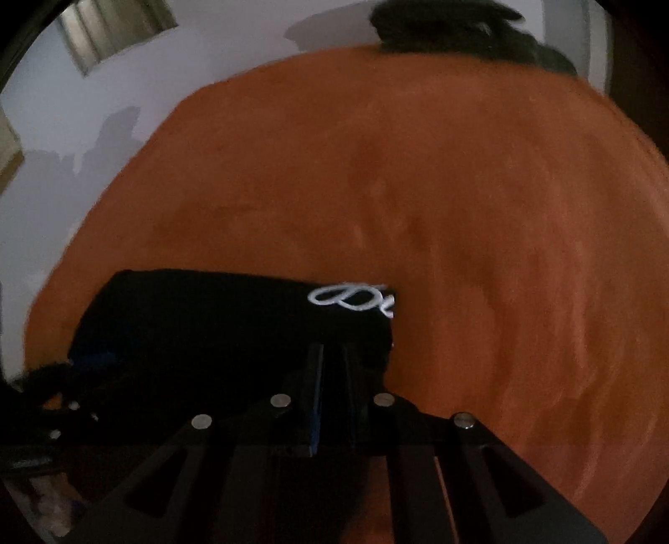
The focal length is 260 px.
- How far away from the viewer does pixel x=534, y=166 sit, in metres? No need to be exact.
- Roughly 0.16 metres.
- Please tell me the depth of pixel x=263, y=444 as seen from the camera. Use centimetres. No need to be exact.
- Roughly 6 centimetres.
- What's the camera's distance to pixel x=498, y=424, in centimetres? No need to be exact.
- Roughly 9 centimetres.
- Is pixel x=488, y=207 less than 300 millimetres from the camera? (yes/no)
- Yes.
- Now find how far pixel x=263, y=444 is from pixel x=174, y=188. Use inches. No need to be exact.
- Roughly 14 inches.
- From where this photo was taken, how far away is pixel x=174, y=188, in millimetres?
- Roughly 283 millimetres.
